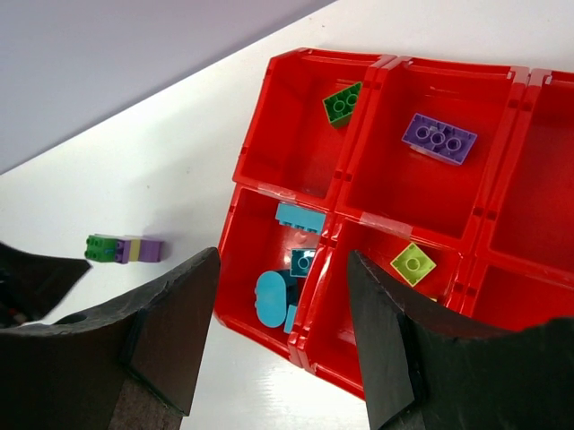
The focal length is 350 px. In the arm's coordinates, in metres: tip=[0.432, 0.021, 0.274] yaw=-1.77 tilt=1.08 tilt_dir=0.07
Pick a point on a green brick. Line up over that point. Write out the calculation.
Green brick: pixel (413, 264)
Where the gripper would land: (394, 260)
Gap right in the image ~ 0.018 m
Gap up in the image ~ -0.003 m
Image right, in the arm's axes = (cos(yaw), sin(yaw)) = (cos(-1.77), sin(-1.77)) = (-0.198, -0.980)
Image up, in the arm's axes = (-sin(yaw), cos(yaw)) = (0.980, -0.198)
Move = gap right * image right + gap up * image up = 0.018 * (-0.198, -0.980) + (-0.003) * (0.980, -0.198) = (-0.007, -0.017) m
Goal = tip + move = (0.432, 0.021) + (-0.007, -0.017) = (0.425, 0.004) m
Distance to move = sqrt((-0.007)**2 + (-0.017)**2) = 0.018 m
Lined up before the move (within 0.02 m)? 0.018 < 0.02, so yes
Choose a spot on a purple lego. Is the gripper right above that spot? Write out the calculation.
Purple lego: pixel (441, 141)
Where the gripper would land: (394, 260)
Gap right in the image ~ 0.051 m
Gap up in the image ~ 0.118 m
Image right, in the arm's axes = (cos(yaw), sin(yaw)) = (cos(-1.77), sin(-1.77)) = (-0.198, -0.980)
Image up, in the arm's axes = (-sin(yaw), cos(yaw)) = (0.980, -0.198)
Move = gap right * image right + gap up * image up = 0.051 * (-0.198, -0.980) + 0.118 * (0.980, -0.198) = (0.106, -0.073) m
Goal = tip + move = (0.432, 0.021) + (0.106, -0.073) = (0.538, -0.052) m
Distance to move = sqrt(0.106**2 + (-0.073)**2) = 0.129 m
Lined up (within 0.02 m)? 0.129 >= 0.02, so no
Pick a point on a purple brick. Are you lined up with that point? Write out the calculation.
Purple brick: pixel (150, 251)
Where the gripper would land: (394, 260)
Gap right in the image ~ -0.332 m
Gap up in the image ~ 0.014 m
Image right, in the arm's axes = (cos(yaw), sin(yaw)) = (cos(-1.77), sin(-1.77)) = (-0.198, -0.980)
Image up, in the arm's axes = (-sin(yaw), cos(yaw)) = (0.980, -0.198)
Move = gap right * image right + gap up * image up = -0.332 * (-0.198, -0.980) + 0.014 * (0.980, -0.198) = (0.079, 0.323) m
Goal = tip + move = (0.432, 0.021) + (0.079, 0.323) = (0.511, 0.344) m
Distance to move = sqrt(0.079**2 + 0.323**2) = 0.333 m
Lined up (within 0.02 m)? 0.333 >= 0.02, so no
